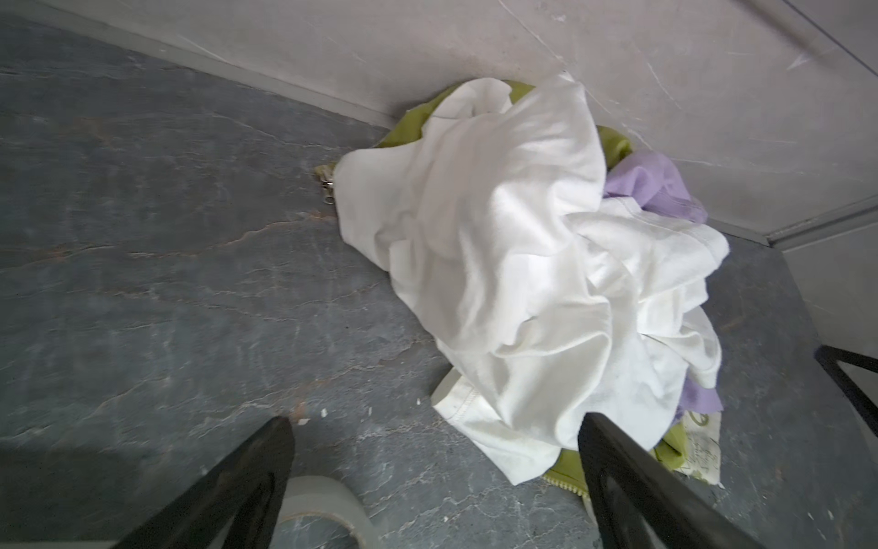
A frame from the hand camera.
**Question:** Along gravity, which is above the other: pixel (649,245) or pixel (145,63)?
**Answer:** pixel (649,245)

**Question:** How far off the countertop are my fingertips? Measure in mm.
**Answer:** 164

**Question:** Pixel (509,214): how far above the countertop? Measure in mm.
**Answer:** 140

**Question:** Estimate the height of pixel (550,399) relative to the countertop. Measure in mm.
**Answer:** 93

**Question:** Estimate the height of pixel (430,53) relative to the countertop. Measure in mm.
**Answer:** 62

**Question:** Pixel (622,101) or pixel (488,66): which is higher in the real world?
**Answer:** pixel (622,101)

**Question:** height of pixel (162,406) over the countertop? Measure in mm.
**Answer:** 0

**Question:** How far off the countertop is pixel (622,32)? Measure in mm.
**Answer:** 147

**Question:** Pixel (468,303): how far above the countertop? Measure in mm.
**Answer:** 102

